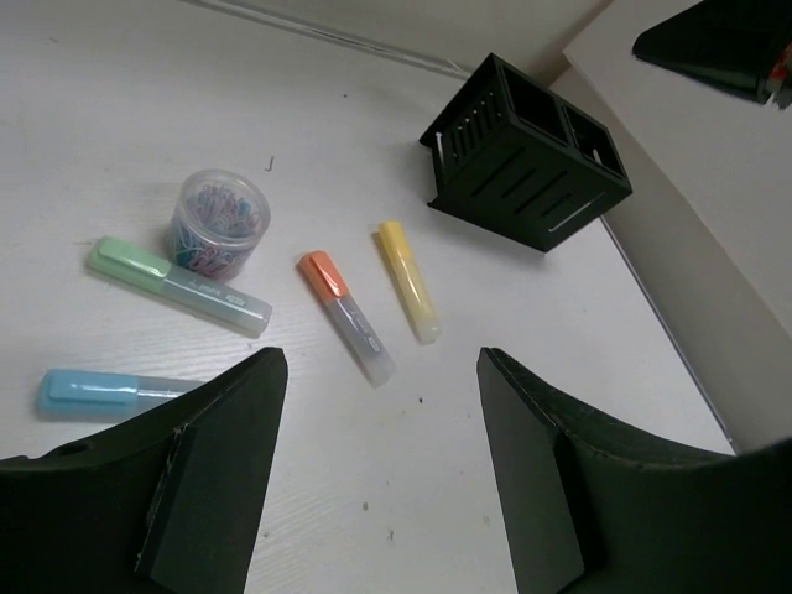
**Tell me the sideways distance I'd have to cover to line up with the orange-white marker at <317, 266>.**
0.059 m to the left

**fingertips—the yellow marker at <425, 321> distance?**
about 0.286 m

**Along the gripper's pointing direction, would the orange-white marker at <317, 266> lie beyond a 0.4 m advance?**
no

**How far to the side of the end effector does the mint green marker at <116, 259> lie?**
0.172 m to the left

**gap between jaw tips and the black two-compartment box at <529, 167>?**
about 0.397 m

